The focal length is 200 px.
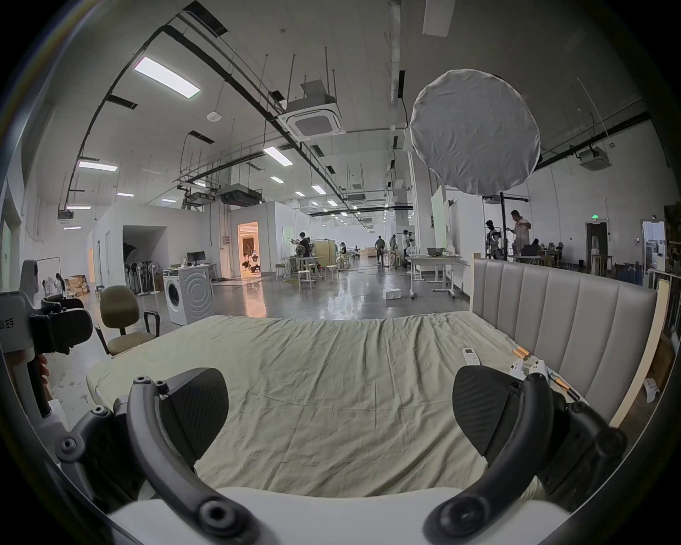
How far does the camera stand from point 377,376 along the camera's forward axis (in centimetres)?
64.0

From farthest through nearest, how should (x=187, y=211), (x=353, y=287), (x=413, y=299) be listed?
(x=187, y=211), (x=353, y=287), (x=413, y=299)

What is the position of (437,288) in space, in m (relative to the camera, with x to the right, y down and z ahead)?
(2.092, 0.341, 4.032)

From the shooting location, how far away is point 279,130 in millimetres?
3489

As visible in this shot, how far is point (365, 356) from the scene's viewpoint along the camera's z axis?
787mm

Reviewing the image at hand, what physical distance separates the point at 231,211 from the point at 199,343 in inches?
323.04

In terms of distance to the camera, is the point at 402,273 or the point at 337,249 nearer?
the point at 402,273

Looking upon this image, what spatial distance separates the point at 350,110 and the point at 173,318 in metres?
6.703

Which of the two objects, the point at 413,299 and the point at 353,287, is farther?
the point at 353,287

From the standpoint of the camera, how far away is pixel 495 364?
1.823ft

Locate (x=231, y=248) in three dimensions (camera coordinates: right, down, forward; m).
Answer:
(-4.497, -0.985, 7.469)

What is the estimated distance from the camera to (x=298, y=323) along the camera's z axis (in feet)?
4.054

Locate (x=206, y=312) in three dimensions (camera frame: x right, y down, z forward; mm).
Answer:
(-2059, 610, 2603)

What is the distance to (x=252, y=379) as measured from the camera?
0.629 m

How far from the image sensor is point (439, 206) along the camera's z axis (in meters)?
3.855

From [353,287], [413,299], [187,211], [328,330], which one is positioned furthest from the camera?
[187,211]

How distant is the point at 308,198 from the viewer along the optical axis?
8114 millimetres

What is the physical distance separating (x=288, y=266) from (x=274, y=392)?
6.635 m

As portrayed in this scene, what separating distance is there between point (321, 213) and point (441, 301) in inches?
240.46

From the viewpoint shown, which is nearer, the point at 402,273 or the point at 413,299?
the point at 413,299

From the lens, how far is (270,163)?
6.709 m

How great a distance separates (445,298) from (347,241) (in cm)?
519.6

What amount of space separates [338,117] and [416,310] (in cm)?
346.1
